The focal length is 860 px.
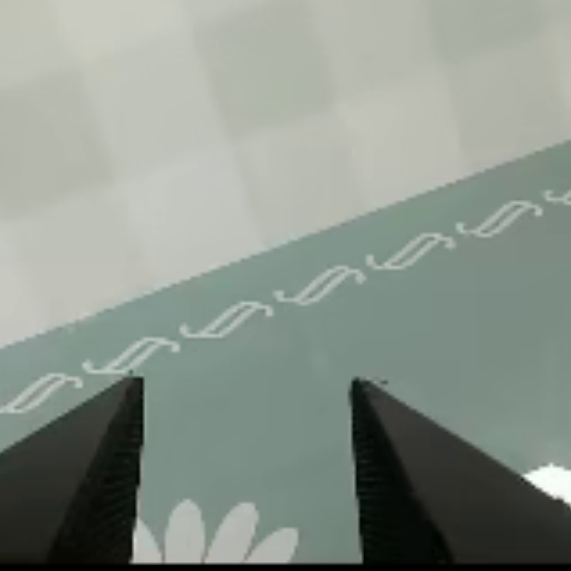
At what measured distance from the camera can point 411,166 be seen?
11.79 inches

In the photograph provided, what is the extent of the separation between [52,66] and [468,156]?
144 mm

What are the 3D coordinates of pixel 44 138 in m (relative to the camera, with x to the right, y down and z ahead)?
(-0.076, -0.047, 0.271)

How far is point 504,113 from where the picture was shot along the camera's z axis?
30.4cm

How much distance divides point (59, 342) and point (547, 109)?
18.7 cm

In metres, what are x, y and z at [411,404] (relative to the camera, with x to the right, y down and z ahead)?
(0.045, 0.043, 0.314)

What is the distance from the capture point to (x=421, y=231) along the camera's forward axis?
304 millimetres

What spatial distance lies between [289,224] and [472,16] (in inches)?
3.72

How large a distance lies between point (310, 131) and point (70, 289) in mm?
96

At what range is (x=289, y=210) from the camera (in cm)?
29.3

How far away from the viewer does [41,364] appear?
0.284 meters

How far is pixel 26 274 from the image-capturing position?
27.8 centimetres

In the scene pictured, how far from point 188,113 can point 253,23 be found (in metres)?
0.036

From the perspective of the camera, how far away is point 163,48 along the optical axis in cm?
27.4

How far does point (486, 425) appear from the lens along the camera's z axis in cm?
32.4

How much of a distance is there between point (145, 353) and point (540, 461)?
0.156m

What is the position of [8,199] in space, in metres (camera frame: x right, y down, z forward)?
(-0.088, -0.028, 0.272)

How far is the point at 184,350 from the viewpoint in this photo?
29.3cm
